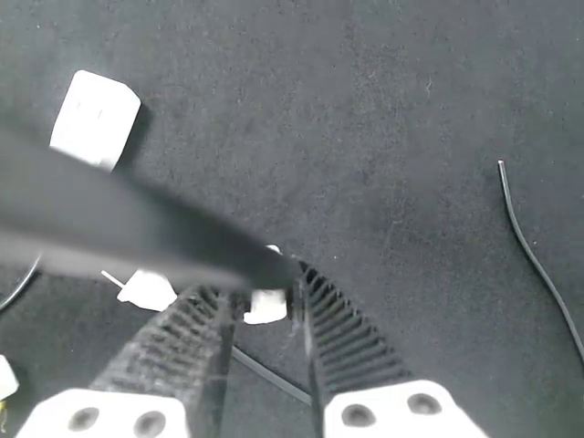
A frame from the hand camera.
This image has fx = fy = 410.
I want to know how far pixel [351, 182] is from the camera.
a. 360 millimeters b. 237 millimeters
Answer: b
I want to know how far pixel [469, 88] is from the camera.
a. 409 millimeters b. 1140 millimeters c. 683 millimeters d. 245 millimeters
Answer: d
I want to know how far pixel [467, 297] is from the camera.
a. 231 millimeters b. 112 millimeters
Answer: a
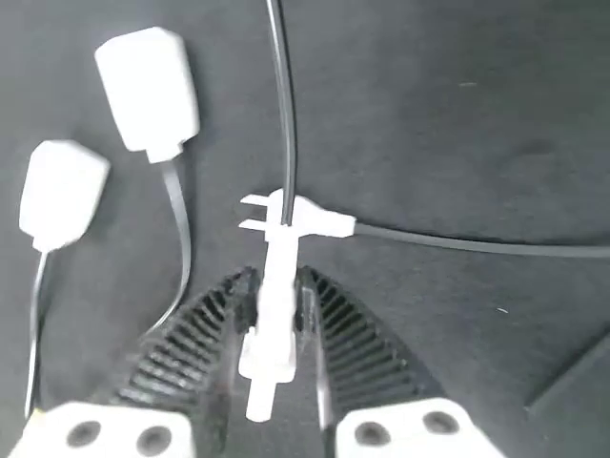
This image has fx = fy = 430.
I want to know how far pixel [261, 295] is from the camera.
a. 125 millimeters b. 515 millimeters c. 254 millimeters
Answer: a
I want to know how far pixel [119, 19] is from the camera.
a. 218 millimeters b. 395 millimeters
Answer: a
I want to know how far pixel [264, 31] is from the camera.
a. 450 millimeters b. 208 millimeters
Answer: b
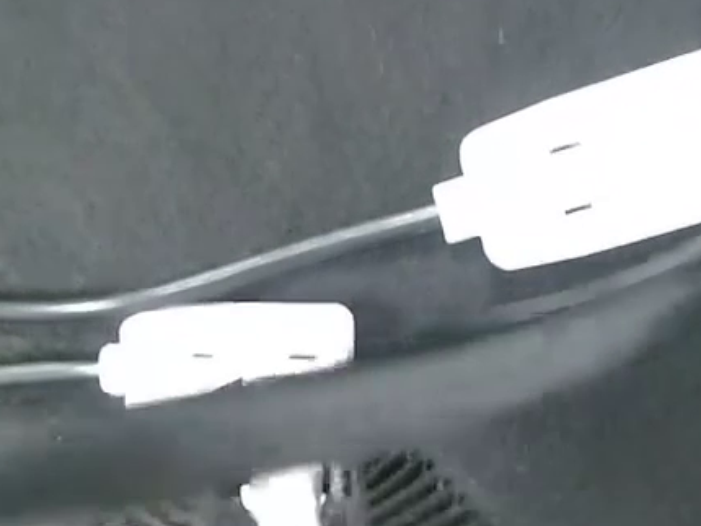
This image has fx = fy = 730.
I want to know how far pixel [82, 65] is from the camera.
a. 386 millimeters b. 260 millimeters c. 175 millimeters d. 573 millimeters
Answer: c
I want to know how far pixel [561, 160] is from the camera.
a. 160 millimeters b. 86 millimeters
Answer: a
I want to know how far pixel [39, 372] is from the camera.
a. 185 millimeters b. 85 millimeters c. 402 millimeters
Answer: a
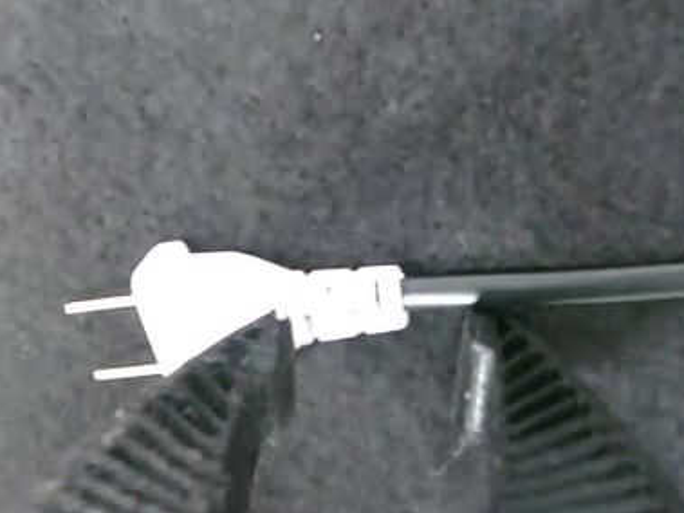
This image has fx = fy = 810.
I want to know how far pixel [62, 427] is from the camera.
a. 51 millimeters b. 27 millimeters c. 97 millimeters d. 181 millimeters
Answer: d
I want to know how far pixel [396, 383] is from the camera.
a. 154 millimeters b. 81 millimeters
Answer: a
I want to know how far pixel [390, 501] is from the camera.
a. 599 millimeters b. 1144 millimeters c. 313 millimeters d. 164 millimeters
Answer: d
